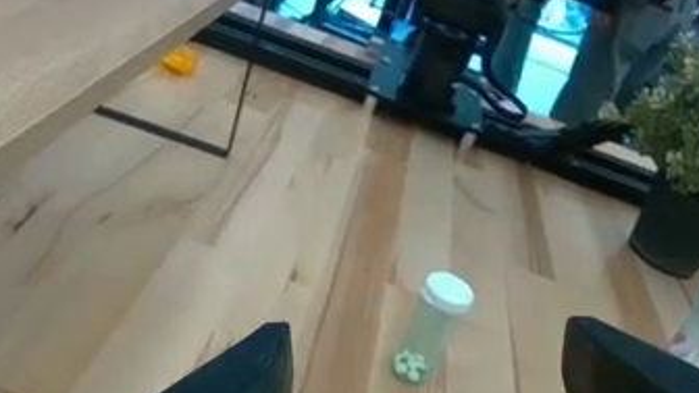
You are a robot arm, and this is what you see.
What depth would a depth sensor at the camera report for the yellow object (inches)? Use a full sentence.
The distance from the camera to the yellow object comes out to 24.6 inches.
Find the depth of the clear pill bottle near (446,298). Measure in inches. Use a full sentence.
The clear pill bottle near (446,298) sits 13.7 inches from the camera.
